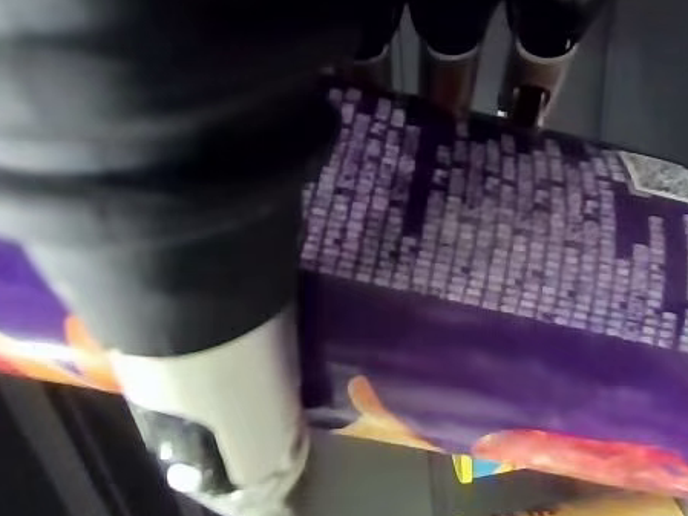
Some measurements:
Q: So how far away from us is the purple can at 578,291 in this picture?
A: around 3.3 in
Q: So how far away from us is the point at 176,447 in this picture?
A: around 3.0 in
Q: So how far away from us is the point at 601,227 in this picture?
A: around 3.4 in
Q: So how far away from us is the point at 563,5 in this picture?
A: around 3.3 in
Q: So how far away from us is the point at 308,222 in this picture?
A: around 3.2 in
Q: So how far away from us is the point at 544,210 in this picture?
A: around 3.4 in
